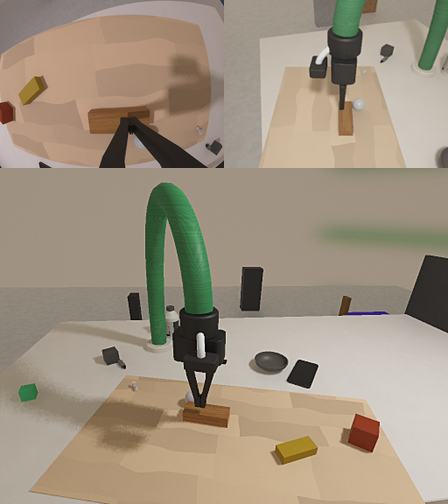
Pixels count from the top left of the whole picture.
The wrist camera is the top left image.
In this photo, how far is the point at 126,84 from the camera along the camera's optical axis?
18.6 cm

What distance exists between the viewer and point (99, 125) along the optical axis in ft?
0.523

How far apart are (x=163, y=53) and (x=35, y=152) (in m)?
0.450

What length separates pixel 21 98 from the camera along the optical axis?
170 mm

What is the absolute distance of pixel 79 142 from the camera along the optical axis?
0.619 ft

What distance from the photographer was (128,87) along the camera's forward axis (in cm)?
18.6

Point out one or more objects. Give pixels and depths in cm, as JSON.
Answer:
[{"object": "block", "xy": [112, 118], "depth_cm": 15.9}, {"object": "bolt", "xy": [199, 131], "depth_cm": 17.3}, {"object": "cube", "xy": [5, 112], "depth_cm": 16.2}]

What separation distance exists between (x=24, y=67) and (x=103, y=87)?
22.3 cm

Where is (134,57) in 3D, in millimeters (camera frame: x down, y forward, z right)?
(-51, 185, 44)

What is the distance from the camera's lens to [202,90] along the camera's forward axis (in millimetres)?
183

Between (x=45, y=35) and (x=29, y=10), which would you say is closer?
(x=45, y=35)

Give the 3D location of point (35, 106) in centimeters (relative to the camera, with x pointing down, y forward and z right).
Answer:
(5.5, 19.0, -18.8)

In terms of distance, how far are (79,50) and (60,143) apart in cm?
22.0

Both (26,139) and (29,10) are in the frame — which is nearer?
(26,139)

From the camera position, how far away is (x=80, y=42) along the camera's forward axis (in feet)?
0.612

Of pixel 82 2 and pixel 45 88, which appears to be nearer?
pixel 45 88

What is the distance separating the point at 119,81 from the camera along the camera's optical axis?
186 mm

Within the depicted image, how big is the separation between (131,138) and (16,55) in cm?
38.5
